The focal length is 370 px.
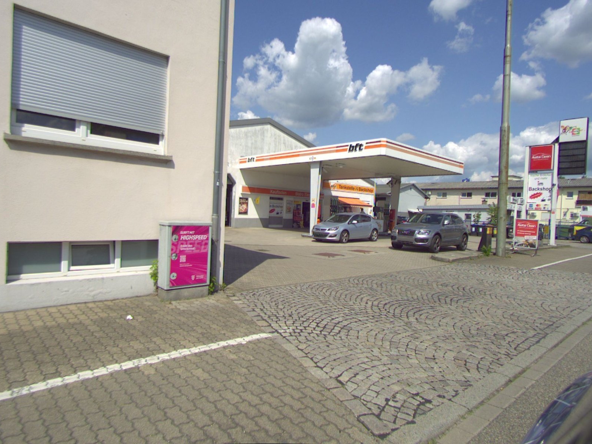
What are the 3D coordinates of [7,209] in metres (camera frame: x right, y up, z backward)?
(-3.46, 0.14, -4.19)

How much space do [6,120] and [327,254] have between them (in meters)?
10.1

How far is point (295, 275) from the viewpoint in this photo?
27.1 feet

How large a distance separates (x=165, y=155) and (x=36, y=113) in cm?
168

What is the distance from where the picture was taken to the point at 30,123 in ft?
14.4

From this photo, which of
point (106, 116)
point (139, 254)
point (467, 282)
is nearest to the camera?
point (106, 116)

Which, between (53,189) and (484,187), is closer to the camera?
(53,189)

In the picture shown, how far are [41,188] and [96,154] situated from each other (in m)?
0.80

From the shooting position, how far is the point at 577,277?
35.4 feet

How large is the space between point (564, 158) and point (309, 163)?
15144 mm

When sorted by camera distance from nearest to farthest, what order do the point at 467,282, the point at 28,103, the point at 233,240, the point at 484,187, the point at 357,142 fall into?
the point at 28,103 < the point at 467,282 < the point at 233,240 < the point at 357,142 < the point at 484,187

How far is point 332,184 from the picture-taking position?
110ft

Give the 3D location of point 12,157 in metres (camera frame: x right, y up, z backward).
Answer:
(-3.41, 0.75, -4.19)

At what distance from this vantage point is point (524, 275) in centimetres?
1069

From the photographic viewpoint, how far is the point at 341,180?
3456 centimetres

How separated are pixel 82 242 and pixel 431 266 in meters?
9.40

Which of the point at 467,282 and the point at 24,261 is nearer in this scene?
the point at 24,261

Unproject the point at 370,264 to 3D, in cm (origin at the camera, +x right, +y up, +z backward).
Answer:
(220, -120, -1108)

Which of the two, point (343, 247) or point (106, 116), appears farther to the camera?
point (343, 247)

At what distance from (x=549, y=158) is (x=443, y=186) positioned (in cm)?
5257

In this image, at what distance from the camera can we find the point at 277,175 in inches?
1146

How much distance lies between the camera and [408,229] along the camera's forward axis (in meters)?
15.4

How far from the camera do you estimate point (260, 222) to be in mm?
28096
